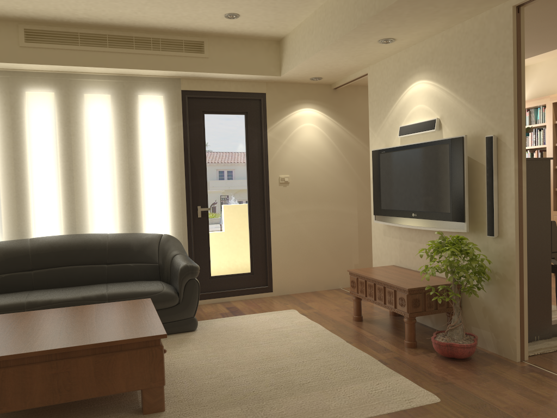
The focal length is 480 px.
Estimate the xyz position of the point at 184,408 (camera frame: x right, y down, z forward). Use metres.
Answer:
(-0.58, 1.22, 2.95)

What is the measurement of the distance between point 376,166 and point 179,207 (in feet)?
7.32

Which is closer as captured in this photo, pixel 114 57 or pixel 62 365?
pixel 62 365

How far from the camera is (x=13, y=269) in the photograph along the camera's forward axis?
179 inches

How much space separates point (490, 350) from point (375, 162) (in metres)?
2.10

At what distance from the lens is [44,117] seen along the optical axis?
16.3 feet

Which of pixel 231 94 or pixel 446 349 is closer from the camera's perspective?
pixel 446 349

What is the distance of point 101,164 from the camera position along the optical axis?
517 cm

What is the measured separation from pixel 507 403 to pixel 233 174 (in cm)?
378

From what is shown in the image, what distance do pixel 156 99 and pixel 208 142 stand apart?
737mm

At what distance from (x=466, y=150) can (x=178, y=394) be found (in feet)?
9.07

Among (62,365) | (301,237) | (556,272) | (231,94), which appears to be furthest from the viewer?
(301,237)

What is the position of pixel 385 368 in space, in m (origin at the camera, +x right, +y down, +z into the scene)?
(0.78, 1.15, 3.48)

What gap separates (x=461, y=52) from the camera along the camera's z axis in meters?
3.89

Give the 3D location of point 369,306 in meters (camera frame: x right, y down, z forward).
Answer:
(0.99, 1.06, 5.25)

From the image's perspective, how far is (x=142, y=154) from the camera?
531 centimetres

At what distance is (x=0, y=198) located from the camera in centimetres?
485

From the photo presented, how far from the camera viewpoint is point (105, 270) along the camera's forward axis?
15.7 feet

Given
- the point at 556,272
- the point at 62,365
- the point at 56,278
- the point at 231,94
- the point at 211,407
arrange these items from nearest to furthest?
the point at 62,365 → the point at 211,407 → the point at 556,272 → the point at 56,278 → the point at 231,94

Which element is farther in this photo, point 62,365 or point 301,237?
point 301,237

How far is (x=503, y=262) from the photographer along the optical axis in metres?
3.58

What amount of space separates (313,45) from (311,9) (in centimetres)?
33

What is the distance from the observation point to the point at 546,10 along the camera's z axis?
3660mm
